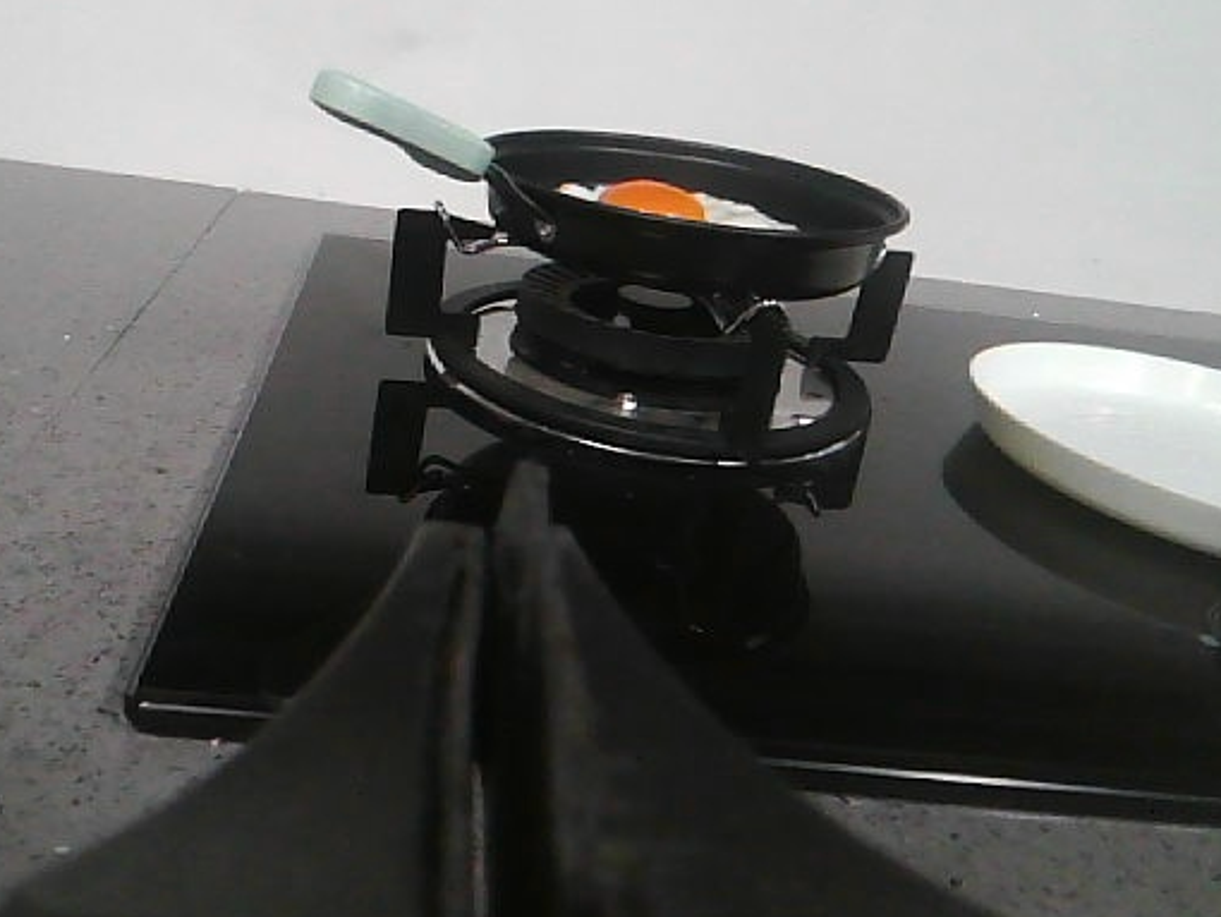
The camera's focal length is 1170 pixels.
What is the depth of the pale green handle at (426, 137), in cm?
37.4
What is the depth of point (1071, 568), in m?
0.37
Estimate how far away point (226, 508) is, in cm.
33.4
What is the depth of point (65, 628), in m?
0.28
